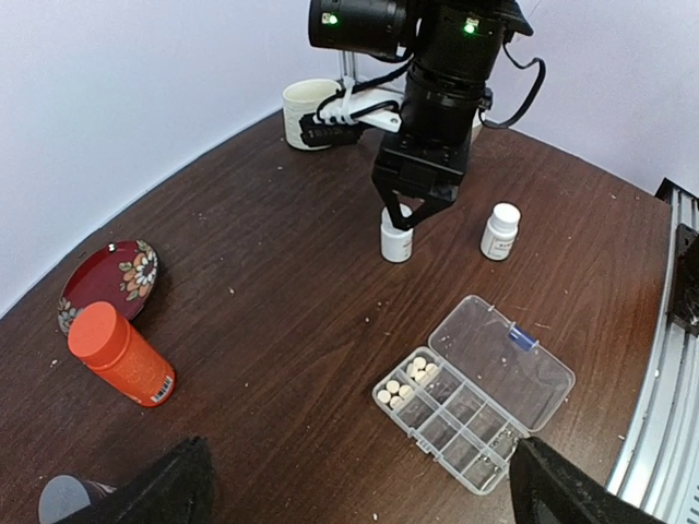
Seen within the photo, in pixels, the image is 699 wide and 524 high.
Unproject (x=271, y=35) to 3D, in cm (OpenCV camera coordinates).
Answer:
(-16.8, -45.1, 58.5)

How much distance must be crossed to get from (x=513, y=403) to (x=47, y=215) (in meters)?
0.653

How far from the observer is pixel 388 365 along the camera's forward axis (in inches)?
12.69

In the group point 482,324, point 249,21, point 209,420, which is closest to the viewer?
point 209,420

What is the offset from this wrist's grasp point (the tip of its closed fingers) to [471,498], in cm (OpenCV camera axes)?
(8.6, 12.3, 14.9)

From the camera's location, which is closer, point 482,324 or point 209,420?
point 209,420

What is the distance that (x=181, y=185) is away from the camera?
52.3cm

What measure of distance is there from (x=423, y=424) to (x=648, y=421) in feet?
0.738

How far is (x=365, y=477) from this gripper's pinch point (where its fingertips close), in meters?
0.200

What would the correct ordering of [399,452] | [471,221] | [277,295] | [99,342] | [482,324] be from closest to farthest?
[99,342] → [399,452] → [482,324] → [277,295] → [471,221]

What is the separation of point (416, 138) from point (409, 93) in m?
0.035

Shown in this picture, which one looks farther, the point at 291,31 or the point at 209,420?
the point at 291,31

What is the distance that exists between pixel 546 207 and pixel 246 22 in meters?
0.585

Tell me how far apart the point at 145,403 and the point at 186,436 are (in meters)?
0.051

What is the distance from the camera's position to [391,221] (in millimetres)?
335

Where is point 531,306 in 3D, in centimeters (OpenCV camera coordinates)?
(17.7, 3.4, 35.1)

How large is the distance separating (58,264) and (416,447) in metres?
0.555

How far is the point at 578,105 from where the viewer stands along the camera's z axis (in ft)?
1.689

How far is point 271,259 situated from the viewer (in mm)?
411

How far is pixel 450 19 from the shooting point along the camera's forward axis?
0.594ft

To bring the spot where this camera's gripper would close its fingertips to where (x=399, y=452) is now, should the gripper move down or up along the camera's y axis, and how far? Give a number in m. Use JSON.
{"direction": "down", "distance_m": 0.092}

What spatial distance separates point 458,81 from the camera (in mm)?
212

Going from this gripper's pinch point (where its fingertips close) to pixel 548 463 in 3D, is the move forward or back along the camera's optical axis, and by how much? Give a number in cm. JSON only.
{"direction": "back", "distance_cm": 1.8}

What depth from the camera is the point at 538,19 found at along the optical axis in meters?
0.458

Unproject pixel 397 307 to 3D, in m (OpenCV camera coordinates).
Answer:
(0.037, 0.034, 0.361)

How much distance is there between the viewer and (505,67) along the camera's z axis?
560 millimetres

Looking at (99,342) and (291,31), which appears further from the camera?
(291,31)
